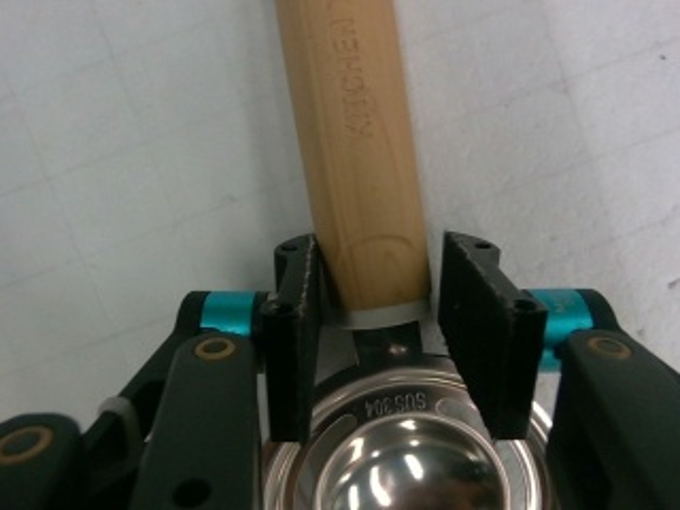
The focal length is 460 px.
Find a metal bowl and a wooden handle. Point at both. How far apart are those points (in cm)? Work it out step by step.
Metal bowl: pixel (400, 451), depth: about 8.8 cm
Wooden handle: pixel (338, 32), depth: about 8.0 cm
Difference in the image plane: about 7.7 cm
Depth difference = 8.8 - 8.0 = 0.8 cm
Straight-line distance = sqrt(difference in the image plane^2 + depth difference^2) = sqrt(7.7^2 + 0.8^2) = 7.7 cm
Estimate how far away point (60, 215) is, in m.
0.107
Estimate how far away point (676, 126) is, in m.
0.109
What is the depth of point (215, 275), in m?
0.109
